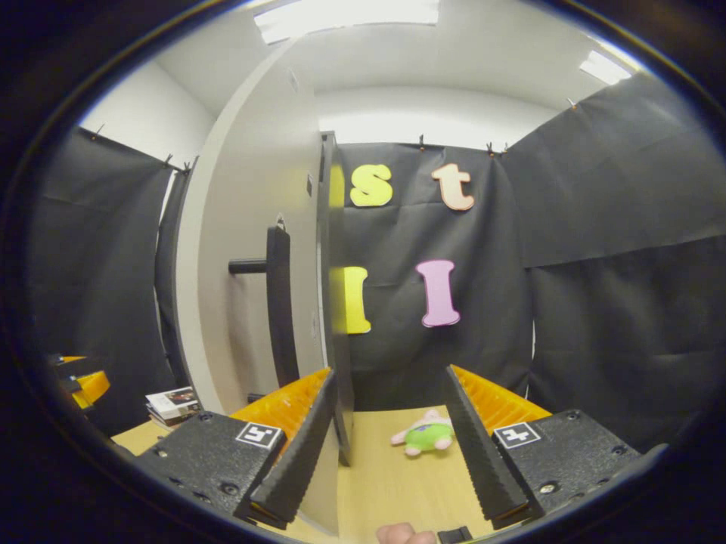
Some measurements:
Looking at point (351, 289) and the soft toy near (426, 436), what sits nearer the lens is the soft toy near (426, 436).
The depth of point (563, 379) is 71.0 cm.
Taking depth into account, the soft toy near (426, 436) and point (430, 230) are 92.8 cm apart.
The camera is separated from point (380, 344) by 100.9 cm.
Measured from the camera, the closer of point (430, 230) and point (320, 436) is point (320, 436).
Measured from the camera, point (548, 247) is 83.0 cm away.
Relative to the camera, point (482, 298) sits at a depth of 98.8 cm.
